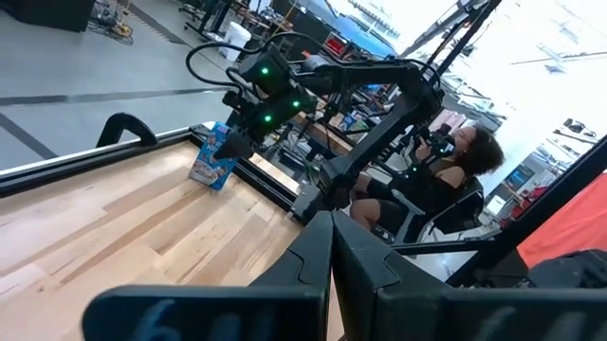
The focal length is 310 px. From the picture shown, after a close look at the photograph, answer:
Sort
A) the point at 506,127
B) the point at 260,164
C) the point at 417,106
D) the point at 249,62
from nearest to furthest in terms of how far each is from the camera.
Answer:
the point at 249,62 → the point at 417,106 → the point at 260,164 → the point at 506,127

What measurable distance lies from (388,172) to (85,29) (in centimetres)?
340.8

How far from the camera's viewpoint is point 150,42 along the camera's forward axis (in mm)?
4087

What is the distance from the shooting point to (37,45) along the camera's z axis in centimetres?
245.0

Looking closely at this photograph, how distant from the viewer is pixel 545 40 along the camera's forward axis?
3.912 metres

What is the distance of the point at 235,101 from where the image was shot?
558 mm

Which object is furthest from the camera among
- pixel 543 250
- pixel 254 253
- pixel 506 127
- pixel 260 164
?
pixel 506 127

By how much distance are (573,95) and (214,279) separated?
5.601m

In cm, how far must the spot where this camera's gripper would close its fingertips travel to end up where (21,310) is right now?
36.5

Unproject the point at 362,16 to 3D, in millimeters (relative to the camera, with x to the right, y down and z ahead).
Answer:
(904, -2468, 4813)

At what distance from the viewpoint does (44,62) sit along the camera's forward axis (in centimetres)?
232.0

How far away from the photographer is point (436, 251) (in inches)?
27.85

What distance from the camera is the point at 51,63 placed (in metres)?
2.367

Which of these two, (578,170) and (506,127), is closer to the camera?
(578,170)

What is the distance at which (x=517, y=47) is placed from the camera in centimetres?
433.5

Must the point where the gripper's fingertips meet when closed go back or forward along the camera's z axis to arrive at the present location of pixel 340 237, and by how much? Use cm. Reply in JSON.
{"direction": "back", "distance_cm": 2.4}

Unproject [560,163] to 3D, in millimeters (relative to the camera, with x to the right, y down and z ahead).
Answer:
(3723, -143, 4444)

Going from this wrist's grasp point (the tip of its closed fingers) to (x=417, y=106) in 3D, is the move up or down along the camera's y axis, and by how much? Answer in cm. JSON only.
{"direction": "up", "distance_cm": 15.7}

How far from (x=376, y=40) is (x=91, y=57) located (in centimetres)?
382.5

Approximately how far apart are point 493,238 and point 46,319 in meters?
0.758

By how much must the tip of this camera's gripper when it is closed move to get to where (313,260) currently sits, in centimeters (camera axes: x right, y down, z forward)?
(-0.8, 0.1, -4.1)

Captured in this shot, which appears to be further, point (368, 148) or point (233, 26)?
point (233, 26)

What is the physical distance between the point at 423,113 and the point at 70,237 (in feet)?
2.089

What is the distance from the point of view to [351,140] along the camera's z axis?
182.8 centimetres

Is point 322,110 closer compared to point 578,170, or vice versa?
point 578,170

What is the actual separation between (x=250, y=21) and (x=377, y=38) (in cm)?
222.6

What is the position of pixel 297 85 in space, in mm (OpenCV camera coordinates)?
(-14, -155, 544)
